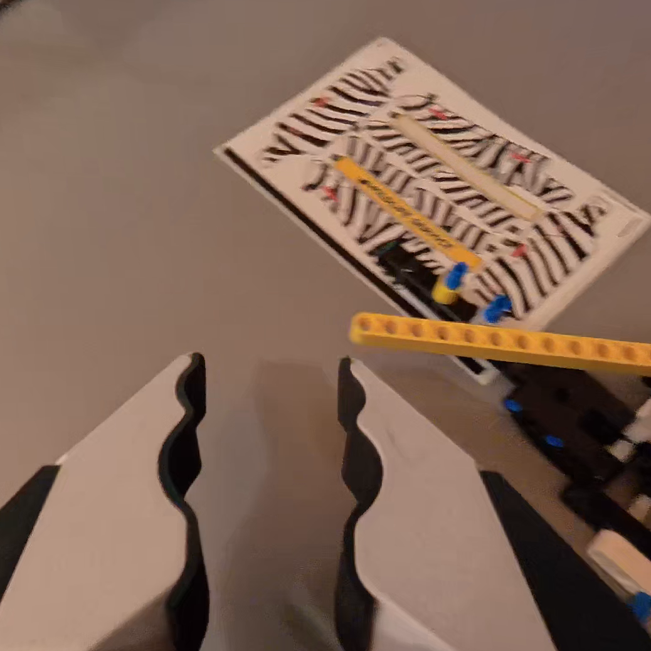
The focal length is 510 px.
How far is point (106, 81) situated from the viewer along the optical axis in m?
0.245

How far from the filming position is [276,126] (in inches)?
9.37

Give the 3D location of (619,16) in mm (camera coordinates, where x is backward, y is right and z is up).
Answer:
(-290, 140, 143)

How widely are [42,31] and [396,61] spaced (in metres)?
0.168

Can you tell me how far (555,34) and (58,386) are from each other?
277 mm

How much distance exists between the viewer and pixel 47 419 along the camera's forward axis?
161 millimetres

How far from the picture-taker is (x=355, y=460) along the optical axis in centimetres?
10.6

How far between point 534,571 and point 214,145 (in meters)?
0.208

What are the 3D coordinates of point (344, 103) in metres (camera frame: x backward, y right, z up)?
(-0.248, 0.007, 0.095)

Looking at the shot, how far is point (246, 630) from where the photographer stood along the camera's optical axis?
0.134 m

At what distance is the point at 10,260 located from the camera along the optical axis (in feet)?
0.632

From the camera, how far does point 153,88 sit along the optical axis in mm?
245

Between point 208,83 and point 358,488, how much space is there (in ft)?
0.689

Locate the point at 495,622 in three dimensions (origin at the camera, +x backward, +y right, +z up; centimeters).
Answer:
(-6.4, 2.3, -4.0)

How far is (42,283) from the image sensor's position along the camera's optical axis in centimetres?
18.9

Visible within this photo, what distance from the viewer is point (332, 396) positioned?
0.175 m

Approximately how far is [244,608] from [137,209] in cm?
15.7
